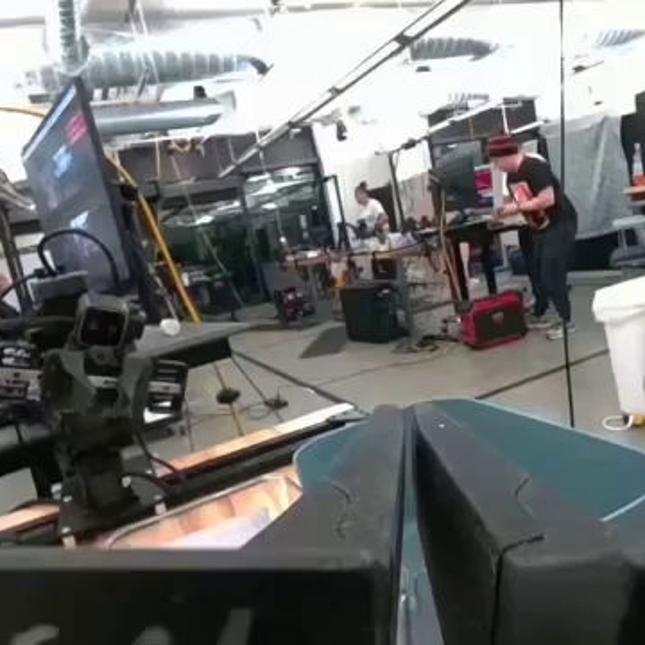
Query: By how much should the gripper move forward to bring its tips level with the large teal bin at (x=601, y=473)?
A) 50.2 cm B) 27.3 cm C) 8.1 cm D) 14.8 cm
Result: B)
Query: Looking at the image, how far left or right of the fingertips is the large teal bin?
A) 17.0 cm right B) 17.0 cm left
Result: A)
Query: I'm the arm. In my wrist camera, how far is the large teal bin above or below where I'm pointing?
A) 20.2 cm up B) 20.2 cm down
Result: B)
